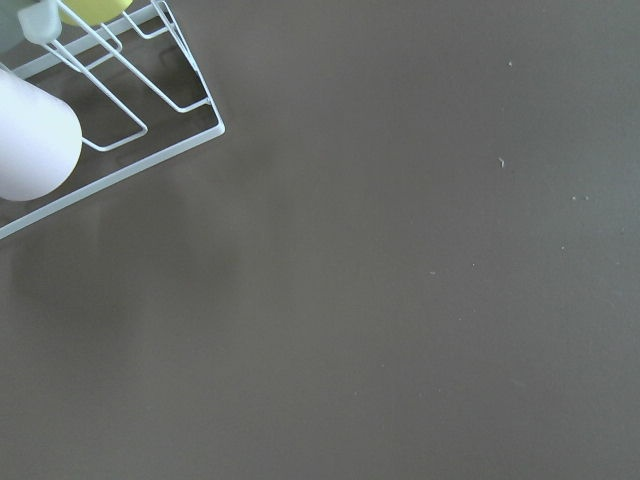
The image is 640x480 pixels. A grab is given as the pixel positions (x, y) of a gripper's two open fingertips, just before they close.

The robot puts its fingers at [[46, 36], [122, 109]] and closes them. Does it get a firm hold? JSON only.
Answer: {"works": false, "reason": "blocked"}

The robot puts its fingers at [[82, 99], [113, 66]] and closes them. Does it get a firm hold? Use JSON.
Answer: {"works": false, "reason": "blocked"}

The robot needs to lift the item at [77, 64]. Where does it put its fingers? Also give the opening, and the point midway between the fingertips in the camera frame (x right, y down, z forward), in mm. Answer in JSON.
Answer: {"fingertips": [[83, 89], [101, 66]], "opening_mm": 23, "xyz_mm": [-174, -126, 354]}

